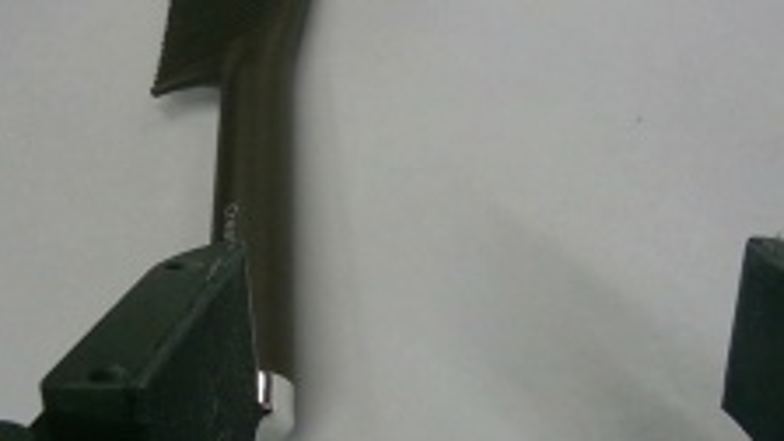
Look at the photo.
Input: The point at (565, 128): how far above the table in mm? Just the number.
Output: 0
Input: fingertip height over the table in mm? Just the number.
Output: 39
